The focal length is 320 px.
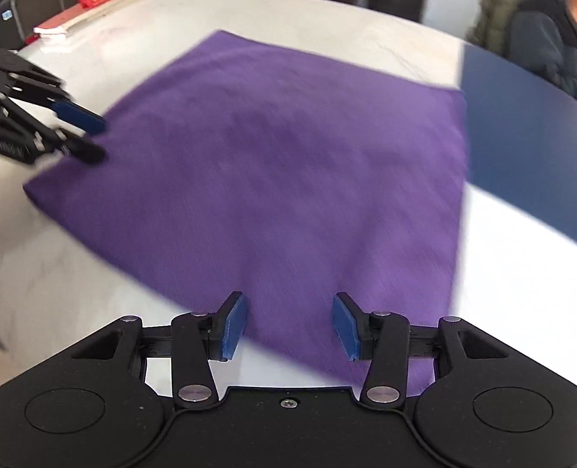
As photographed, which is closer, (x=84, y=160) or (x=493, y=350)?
(x=493, y=350)

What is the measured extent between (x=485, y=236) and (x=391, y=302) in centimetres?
9.7

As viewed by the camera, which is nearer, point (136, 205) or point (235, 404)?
point (235, 404)

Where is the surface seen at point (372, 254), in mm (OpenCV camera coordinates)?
(50, 12, 185)

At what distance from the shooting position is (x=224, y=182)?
0.21m

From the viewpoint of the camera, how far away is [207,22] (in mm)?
408

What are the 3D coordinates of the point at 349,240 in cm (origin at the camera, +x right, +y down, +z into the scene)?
(3.7, 0.4, 19.0)

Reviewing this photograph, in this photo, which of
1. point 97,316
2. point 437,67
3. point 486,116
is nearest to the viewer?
point 97,316

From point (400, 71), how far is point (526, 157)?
0.569ft

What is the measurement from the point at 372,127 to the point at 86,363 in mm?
255

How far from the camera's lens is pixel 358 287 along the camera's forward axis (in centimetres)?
17.4

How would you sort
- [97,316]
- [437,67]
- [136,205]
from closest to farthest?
[97,316]
[136,205]
[437,67]

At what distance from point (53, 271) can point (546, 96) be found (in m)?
0.64

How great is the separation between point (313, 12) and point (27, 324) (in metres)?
0.56

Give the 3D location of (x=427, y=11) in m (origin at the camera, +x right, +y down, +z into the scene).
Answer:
(0.795, -1.269, 1.362)

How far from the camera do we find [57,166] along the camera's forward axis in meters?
0.23

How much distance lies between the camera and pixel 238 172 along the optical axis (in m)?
0.22

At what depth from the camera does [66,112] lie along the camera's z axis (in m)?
0.21

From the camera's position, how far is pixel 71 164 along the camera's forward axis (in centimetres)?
22.6

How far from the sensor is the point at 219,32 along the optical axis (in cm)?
36.8

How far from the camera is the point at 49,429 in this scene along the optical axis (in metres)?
0.04

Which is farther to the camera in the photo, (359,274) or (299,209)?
(299,209)

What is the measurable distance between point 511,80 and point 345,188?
37.9cm
